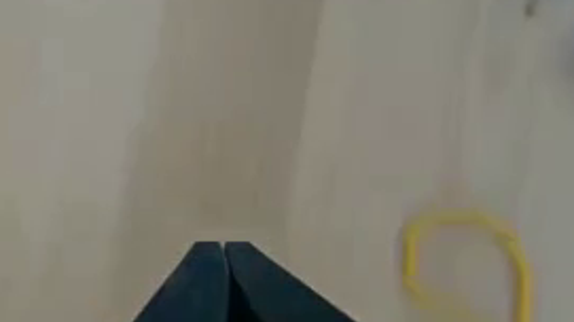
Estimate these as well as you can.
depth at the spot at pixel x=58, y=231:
19 cm
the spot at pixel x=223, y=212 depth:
20 cm
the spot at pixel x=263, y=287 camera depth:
9 cm
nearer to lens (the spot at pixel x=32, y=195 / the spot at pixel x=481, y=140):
the spot at pixel x=32, y=195
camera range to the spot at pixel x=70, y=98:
20 cm
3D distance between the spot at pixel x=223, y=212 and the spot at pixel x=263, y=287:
12 cm
